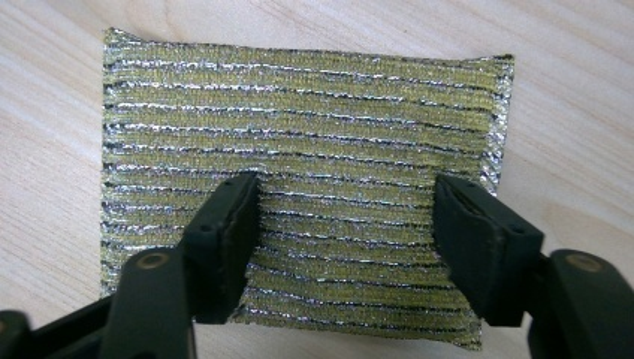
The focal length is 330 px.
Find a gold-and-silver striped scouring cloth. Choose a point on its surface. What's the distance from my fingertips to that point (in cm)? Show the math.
Where the fingertips would meet: at (341, 204), depth ≈ 11.2 cm
Gold-and-silver striped scouring cloth: at (346, 124), depth ≈ 9.6 cm
Ahead = object depth − fingertip depth = 9.6 − 11.2 = -1.6 cm
Right of the fingertips ≈ 0.0 cm
Down from the fingertips ≈ -2.5 cm
Distance = √(ahead² + right² + down²) = √((-1.6)² + 0.0² + (-2.5)²) = 3.0 cm
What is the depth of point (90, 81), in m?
0.119
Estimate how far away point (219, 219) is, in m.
0.072
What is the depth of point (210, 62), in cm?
9.7
